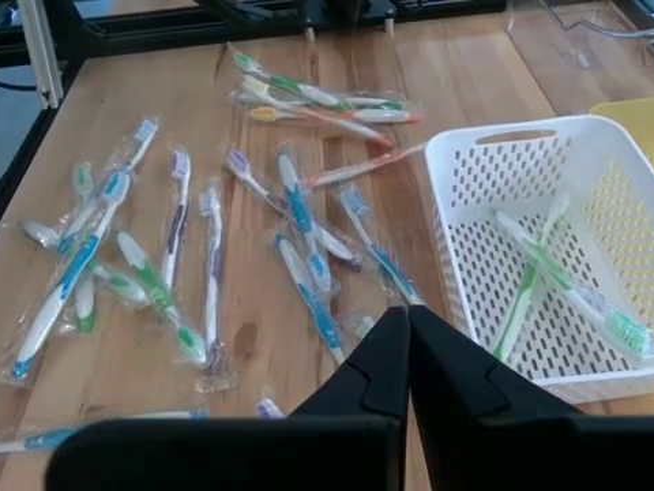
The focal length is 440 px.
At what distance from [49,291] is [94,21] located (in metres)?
0.43

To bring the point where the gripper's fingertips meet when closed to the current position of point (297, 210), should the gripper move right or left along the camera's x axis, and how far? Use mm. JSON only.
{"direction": "left", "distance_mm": 46}

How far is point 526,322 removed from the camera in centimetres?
30.7

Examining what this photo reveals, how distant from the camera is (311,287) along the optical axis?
351 mm

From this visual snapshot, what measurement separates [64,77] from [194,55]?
6.36 inches

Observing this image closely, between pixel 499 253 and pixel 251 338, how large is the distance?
0.20m

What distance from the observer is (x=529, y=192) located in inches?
14.11

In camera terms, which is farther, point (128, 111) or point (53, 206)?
point (128, 111)

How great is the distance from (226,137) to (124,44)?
0.25m

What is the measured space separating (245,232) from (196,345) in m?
0.12

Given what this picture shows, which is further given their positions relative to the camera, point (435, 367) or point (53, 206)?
point (53, 206)

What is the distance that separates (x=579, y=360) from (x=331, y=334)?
17.3cm

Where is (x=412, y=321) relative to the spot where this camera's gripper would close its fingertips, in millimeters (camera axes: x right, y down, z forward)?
(-4, -2, -14)

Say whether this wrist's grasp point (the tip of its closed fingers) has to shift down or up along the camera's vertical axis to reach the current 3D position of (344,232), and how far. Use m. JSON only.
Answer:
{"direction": "up", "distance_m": 0.030}

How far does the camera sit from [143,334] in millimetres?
351

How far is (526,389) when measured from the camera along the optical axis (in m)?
0.06

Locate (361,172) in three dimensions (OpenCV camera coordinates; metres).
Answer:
(0.034, -0.070, 0.423)

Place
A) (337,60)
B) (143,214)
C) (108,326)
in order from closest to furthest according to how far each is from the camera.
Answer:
(108,326) < (143,214) < (337,60)

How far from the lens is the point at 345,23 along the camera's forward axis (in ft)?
1.90

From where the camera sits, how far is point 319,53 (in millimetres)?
562

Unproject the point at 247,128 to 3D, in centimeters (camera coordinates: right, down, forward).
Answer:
(-8.4, -12.6, 48.9)

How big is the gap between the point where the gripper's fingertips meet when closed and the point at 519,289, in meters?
0.24

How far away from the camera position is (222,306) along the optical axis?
35.6 cm

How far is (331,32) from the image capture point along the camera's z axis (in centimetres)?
58.9

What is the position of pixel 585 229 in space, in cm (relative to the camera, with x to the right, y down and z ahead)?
(21.3, -1.3, 34.5)

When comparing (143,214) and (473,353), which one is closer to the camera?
(473,353)

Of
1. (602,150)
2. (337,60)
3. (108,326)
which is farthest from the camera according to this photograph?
(337,60)
